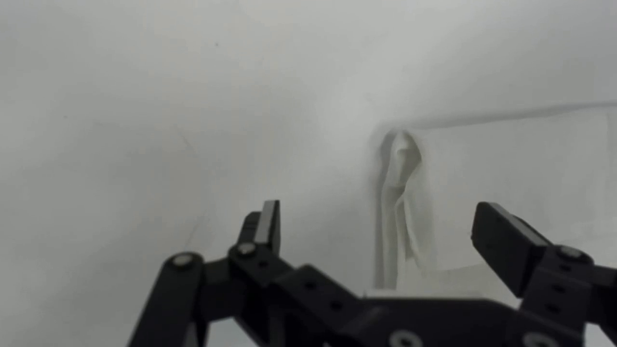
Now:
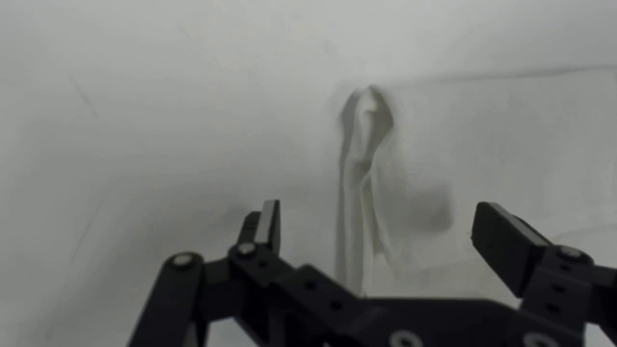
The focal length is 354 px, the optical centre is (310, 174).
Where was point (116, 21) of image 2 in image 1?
[205, 83]
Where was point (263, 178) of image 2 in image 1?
[317, 201]
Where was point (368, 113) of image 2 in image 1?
[401, 151]
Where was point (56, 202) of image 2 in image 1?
[164, 222]
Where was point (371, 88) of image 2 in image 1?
[403, 132]
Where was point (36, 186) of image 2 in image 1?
[150, 210]
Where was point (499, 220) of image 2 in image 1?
on the gripper
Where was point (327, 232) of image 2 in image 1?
[367, 243]
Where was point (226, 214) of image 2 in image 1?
[289, 230]
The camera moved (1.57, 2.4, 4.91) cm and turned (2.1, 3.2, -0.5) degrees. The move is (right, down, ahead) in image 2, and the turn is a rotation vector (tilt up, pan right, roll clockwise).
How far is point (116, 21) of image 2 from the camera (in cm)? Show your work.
Match in image 1: (205, 83)
Lens distortion: small
Corrected for the turn = (205, 83) rotated by (-2.1, -3.2, 0.5) degrees = (185, 94)
Disparity in y = 94 - 21 = 73 px
Pixels from centre = 94 - 174 = -80 px
Depth = (focal length × move down - pixels from centre × move ahead) / disparity = (354 × 2.4 - (-80) × 4.91) / 73 = (849.6 - (-392.8)) / 73 = 1242.4 / 73 = 17.0 cm
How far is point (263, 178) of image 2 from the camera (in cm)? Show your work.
Match in image 1: (317, 201)
Lens distortion: small
Corrected for the turn = (317, 201) rotated by (-2.1, -3.2, 0.5) degrees = (297, 214)
Disparity in y = 214 - 178 = 36 px
Pixels from centre = 214 - 174 = 40 px
Depth = (focal length × move down - pixels from centre × move ahead) / disparity = (354 × 2.4 - 40 × 4.91) / 36 = (849.6 - 196.4) / 36 = 653.2 / 36 = 18.1 cm
